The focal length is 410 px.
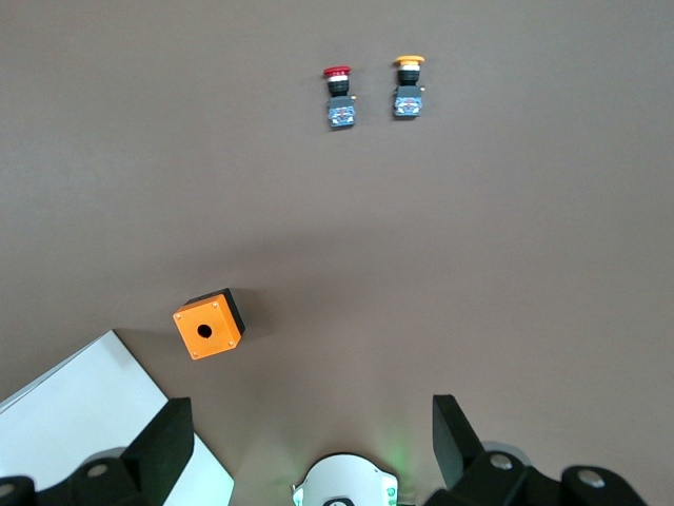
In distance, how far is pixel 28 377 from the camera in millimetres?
692

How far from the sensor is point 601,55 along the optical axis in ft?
1.825

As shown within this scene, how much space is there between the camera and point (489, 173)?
1.963ft

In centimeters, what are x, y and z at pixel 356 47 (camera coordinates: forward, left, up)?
(56.2, -2.4, 28.6)

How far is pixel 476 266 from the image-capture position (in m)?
0.633

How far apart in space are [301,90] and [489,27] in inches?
10.63

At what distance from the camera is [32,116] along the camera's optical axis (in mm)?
590

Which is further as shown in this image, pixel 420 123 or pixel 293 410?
pixel 293 410

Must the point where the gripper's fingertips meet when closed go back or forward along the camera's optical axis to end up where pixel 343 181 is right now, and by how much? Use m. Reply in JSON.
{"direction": "forward", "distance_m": 0.442}

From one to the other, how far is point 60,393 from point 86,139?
358 mm

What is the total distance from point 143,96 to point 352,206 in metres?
0.340

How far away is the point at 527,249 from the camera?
2.049 feet

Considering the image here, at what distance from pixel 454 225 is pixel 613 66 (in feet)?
0.996

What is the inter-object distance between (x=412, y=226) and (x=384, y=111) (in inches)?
6.78

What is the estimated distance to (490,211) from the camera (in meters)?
0.612

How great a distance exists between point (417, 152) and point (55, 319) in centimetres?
64.1

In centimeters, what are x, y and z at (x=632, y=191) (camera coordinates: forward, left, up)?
(60.0, -43.5, 9.4)

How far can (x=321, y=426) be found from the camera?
0.707 m

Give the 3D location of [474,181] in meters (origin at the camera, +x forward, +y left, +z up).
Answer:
(0.602, -0.200, 0.108)

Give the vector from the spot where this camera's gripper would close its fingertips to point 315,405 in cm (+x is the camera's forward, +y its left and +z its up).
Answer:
(53.4, 3.0, -19.8)

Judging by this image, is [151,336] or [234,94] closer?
[234,94]

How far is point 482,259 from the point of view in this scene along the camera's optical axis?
630 millimetres

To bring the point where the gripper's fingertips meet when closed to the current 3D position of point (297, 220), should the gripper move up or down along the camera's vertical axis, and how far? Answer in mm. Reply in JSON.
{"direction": "up", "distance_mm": 111}

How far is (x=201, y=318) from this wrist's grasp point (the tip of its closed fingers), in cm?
47.5

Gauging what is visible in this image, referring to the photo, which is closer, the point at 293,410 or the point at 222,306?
the point at 222,306
